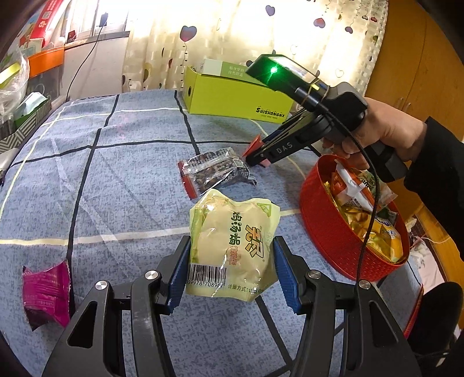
In reality, the pale yellow-green snack pouch is 0.048 metres wide.
Straight-line distance, the pale yellow-green snack pouch near (232, 235) to the red bowl near (334, 238): 0.131 metres.
Of the red bowl and the pale yellow-green snack pouch, the lower depth value goes to the pale yellow-green snack pouch.
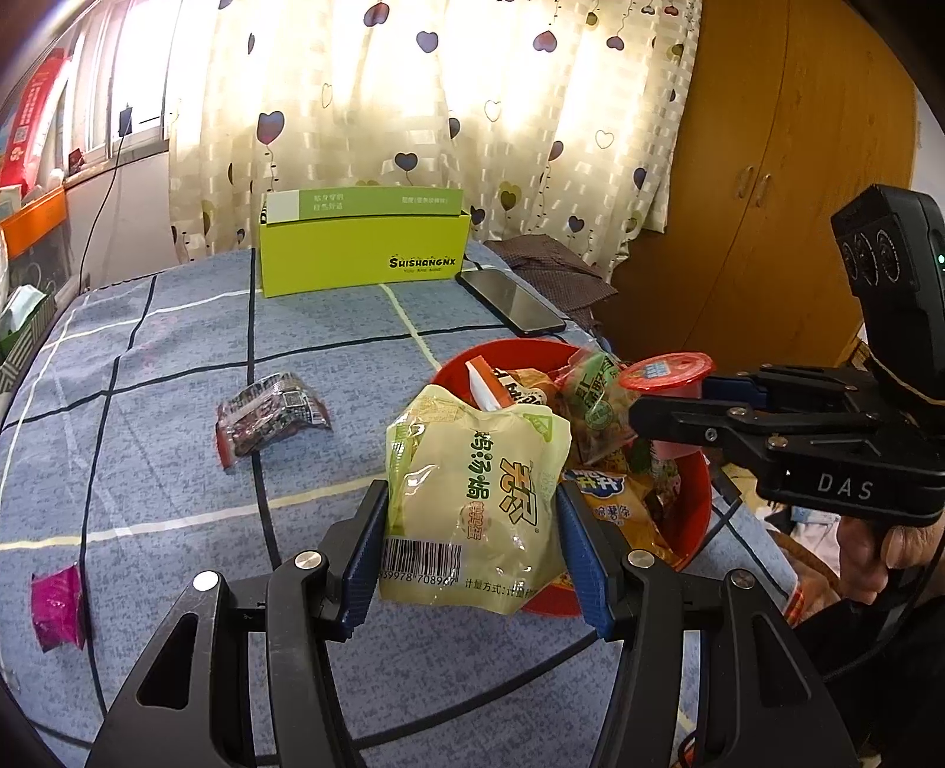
Straight-line distance, the pale yellow-green snack pouch near (473, 478) to the red bowl near (684, 529): 0.200 metres.
Of the pale yellow-green snack pouch and the red bowl near (684, 529), the lower depth value goes to the pale yellow-green snack pouch.
